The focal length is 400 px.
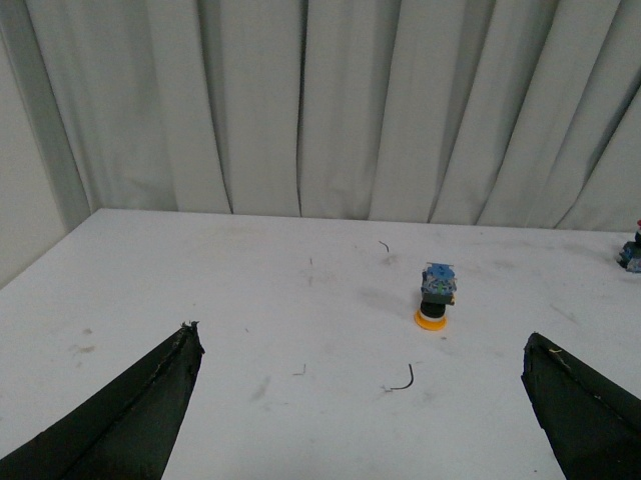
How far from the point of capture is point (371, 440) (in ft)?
1.155

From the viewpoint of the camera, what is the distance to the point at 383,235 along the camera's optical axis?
2.206 ft

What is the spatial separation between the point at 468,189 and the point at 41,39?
0.664 m

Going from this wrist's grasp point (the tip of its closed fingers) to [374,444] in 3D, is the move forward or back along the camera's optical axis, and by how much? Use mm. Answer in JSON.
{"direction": "forward", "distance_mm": 248}

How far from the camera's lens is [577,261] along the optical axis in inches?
24.55

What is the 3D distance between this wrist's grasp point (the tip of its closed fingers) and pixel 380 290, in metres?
0.447

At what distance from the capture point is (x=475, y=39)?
0.531 metres

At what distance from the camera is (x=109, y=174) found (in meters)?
0.670

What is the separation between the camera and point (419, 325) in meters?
0.485

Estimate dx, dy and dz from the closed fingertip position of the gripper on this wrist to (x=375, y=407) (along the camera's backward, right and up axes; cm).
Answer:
(-28.0, 4.2, -13.4)

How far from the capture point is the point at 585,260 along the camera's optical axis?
2.058ft

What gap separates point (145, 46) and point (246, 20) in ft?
0.499

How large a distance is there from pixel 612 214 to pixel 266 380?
655mm

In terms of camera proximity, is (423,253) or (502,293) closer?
(502,293)

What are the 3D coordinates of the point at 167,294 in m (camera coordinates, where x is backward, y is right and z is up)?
(-0.519, -0.200, -0.064)

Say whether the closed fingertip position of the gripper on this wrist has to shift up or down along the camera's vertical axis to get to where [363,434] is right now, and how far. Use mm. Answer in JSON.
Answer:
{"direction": "down", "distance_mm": 149}

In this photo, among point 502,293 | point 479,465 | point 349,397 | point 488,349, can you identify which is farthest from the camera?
point 502,293

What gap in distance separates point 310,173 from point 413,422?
1.353 feet

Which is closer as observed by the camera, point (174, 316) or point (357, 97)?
point (174, 316)

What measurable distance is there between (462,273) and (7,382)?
0.559 metres

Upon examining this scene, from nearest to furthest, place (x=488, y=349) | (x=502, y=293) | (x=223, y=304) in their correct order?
1. (x=488, y=349)
2. (x=223, y=304)
3. (x=502, y=293)

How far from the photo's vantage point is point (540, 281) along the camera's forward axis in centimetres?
57.5

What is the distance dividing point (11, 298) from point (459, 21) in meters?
0.671

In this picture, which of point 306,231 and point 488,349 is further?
point 306,231

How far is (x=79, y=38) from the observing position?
53.5cm

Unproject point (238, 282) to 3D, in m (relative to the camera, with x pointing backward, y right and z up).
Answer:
(-0.545, -0.112, -0.051)

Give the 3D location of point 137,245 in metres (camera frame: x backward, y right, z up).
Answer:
(-0.617, -0.285, 0.000)
